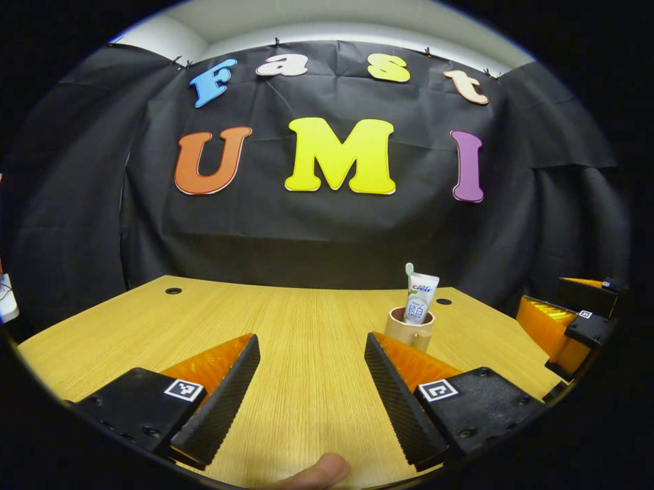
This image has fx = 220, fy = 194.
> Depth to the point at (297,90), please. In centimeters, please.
roughly 54.2 cm
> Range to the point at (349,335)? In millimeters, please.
roughly 370 mm
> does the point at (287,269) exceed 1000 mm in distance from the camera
nope
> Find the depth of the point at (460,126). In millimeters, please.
roughly 502 mm
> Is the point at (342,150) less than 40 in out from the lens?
yep
